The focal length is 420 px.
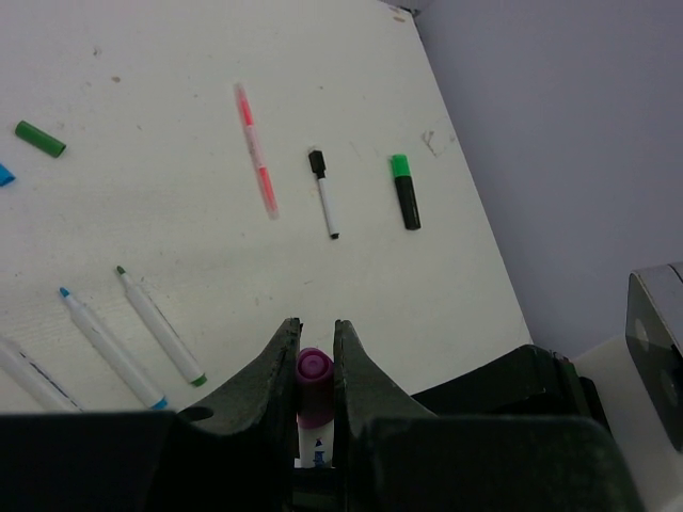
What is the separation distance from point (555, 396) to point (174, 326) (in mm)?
287

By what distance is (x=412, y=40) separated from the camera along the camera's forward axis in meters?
0.717

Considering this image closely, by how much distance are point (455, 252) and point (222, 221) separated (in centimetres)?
35.6

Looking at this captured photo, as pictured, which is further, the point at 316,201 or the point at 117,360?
the point at 316,201

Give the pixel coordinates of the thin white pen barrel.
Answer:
(310, 453)

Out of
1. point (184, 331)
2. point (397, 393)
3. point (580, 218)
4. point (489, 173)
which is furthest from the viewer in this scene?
point (489, 173)

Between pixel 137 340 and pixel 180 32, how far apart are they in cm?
31.2

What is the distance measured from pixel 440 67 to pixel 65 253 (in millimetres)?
710

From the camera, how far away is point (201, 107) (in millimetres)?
410

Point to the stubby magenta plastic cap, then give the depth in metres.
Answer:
[313, 369], 0.118 metres

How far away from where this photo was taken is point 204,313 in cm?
35.4

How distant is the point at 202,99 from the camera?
16.28 inches

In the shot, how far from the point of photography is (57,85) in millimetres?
331

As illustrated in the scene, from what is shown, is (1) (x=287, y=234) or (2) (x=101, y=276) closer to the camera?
(2) (x=101, y=276)

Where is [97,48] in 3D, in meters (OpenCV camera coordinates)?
(-0.220, -0.185, 0.361)

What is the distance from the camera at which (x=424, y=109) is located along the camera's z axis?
67.4 cm

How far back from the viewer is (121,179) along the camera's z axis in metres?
0.342

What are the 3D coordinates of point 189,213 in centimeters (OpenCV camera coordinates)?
(-14.2, -4.1, 37.1)

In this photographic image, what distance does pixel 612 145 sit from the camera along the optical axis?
0.602 m
